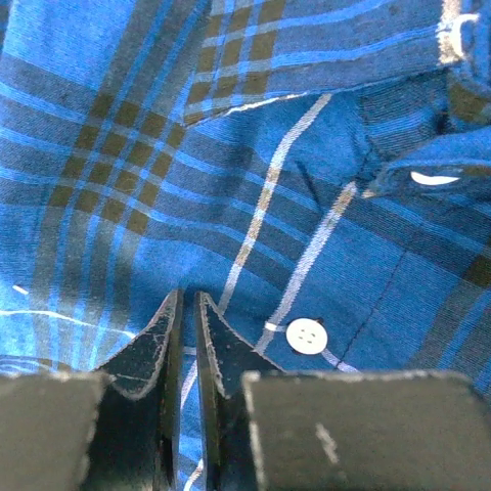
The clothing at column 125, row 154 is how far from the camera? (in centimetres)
I'd estimate 14.2 centimetres.
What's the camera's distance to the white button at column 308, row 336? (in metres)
Close to 0.125 metres.
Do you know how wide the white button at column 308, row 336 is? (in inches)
roughly 0.5 inches
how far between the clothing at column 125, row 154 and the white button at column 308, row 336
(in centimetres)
Around 8.7 centimetres.
